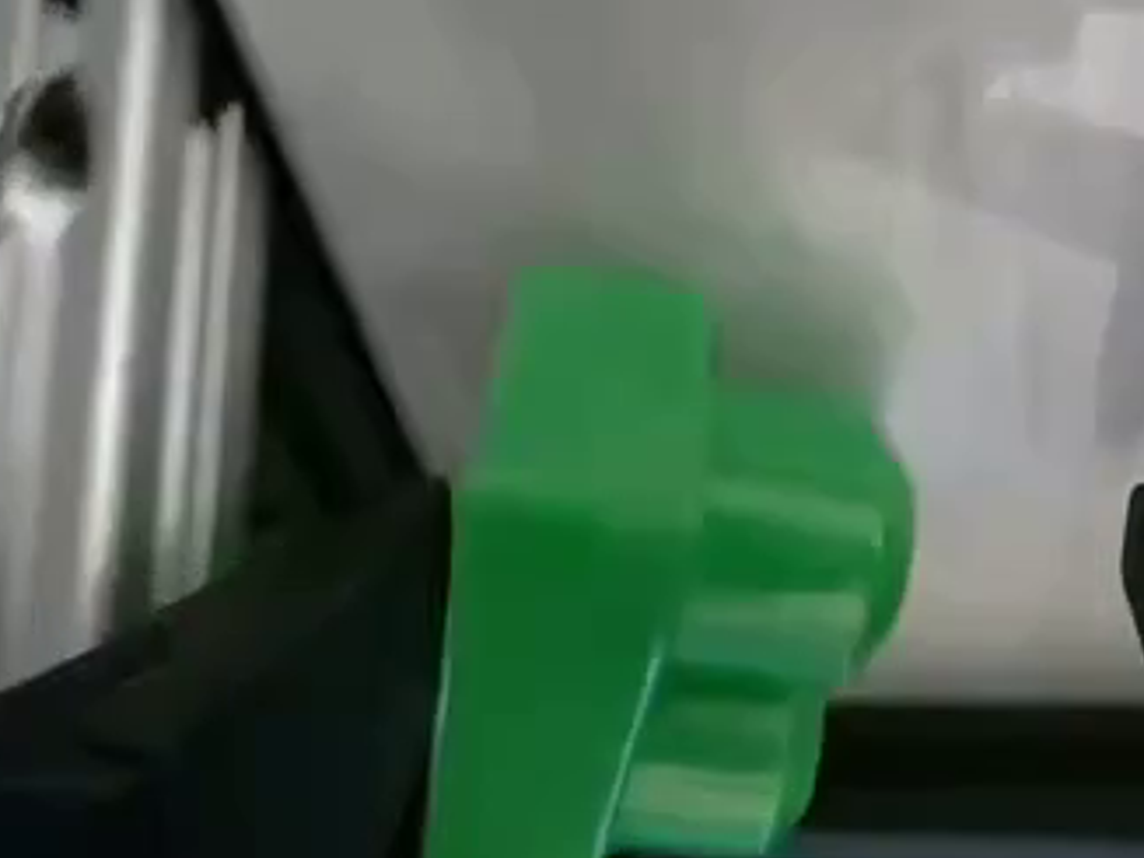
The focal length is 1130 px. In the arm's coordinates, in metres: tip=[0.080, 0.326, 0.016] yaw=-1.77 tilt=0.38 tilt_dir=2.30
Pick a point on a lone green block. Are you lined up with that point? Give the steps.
Lone green block: at (631, 579)
Where the gripper would land: (812, 532)
Error right in the image: about -0.010 m
Error up in the image: about 0.019 m, ignoring height (the point only appears below the landing spot because of the viewpoint)
Image right, in the arm's axes = (cos(yaw), sin(yaw)) = (cos(-1.77), sin(-1.77)) = (-0.198, -0.980)
Image up, in the arm's axes = (-sin(yaw), cos(yaw)) = (0.980, -0.198)
Move = error right * image right + error up * image up = -0.010 * (-0.198, -0.980) + 0.019 * (0.980, -0.198) = (0.021, 0.006) m
Goal = tip + move = (0.080, 0.326) + (0.021, 0.006) = (0.101, 0.332) m
Distance to move = sqrt(0.021^2 + 0.006^2) = 0.022 m
Lined up (within 0.02 m)? 0.022 >= 0.02, so no
